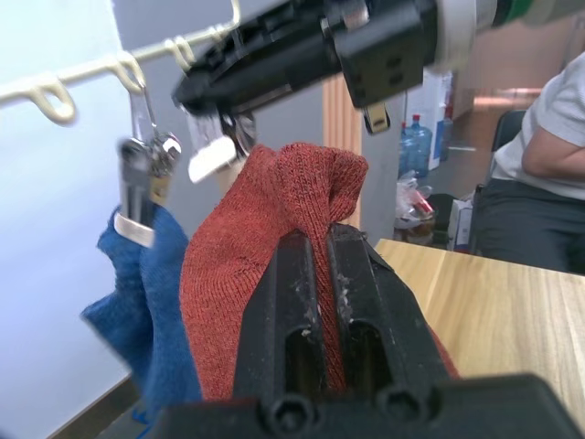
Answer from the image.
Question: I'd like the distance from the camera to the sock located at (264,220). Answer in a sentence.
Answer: The range from the camera to the sock located at (264,220) is 108 millimeters.

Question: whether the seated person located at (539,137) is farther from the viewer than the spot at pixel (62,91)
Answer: Yes

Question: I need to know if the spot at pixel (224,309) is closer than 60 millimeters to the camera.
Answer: No

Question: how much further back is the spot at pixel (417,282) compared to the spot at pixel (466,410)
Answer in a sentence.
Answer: The additional distance from the camera to the spot at pixel (417,282), beyond the spot at pixel (466,410), is 401 millimeters.

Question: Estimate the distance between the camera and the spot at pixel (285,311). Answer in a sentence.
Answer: The distance from the camera to the spot at pixel (285,311) is 67 millimeters.

